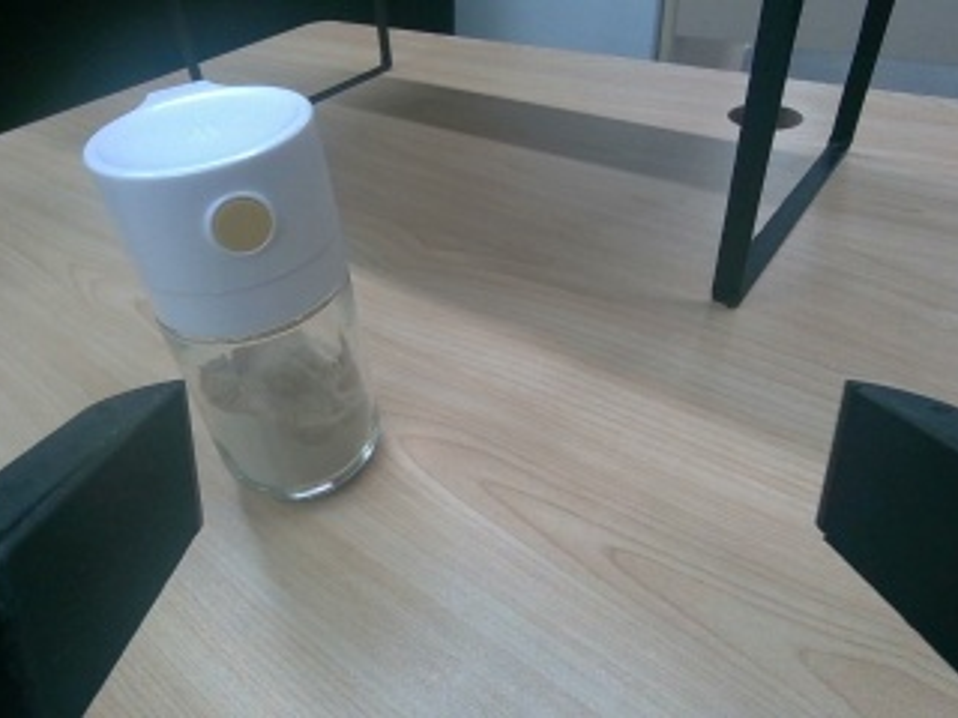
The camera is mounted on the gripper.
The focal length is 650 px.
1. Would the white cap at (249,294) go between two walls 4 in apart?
yep
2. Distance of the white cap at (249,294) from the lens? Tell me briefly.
The distance between the lens and the white cap at (249,294) is 201 mm.
